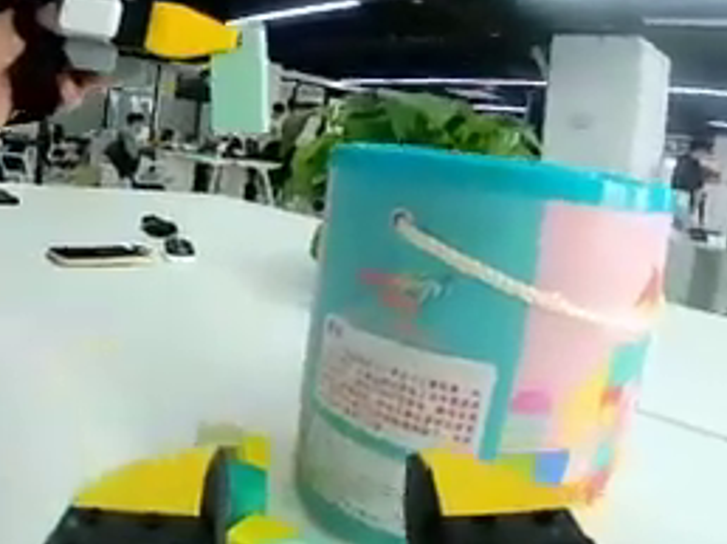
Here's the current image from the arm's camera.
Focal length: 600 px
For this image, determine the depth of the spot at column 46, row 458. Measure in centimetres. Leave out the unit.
30.5
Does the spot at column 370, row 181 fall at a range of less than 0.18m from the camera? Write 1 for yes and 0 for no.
0
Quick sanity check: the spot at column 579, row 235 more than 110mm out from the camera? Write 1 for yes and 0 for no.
1
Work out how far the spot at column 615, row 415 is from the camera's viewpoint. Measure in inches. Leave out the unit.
10.9
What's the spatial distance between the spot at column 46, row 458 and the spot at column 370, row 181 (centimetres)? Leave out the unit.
24.9
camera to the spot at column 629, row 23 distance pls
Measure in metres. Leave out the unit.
4.980
